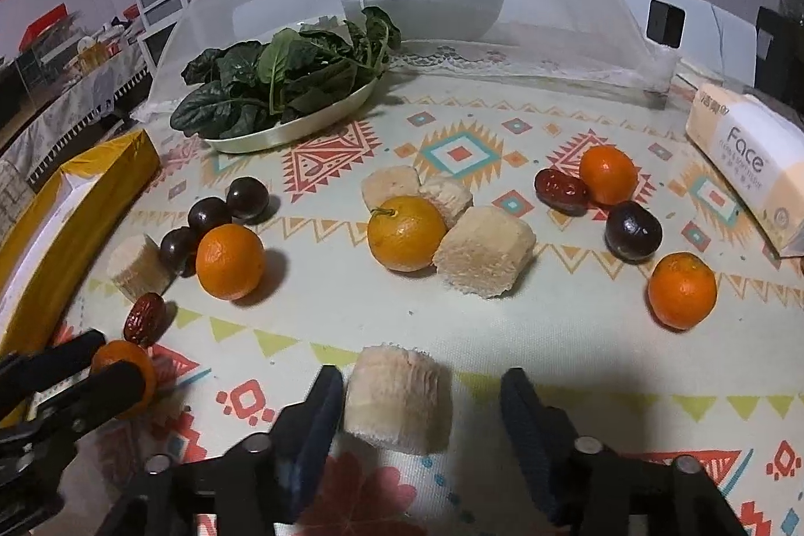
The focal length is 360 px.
With the white tray @ (301, 127) as the reference, the dark fruit @ (634, 233) lies to the right in the picture.
If the white tray @ (301, 127) were picked up and set down at the pale sugarcane chunk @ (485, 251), it would have traveled across the image to the right.
toward the white tray @ (301, 127), the camera-relative depth direction for the pale sugarcane chunk: farther
toward the white tray @ (301, 127), the camera-relative depth direction for the dark fruit @ (634, 233): farther
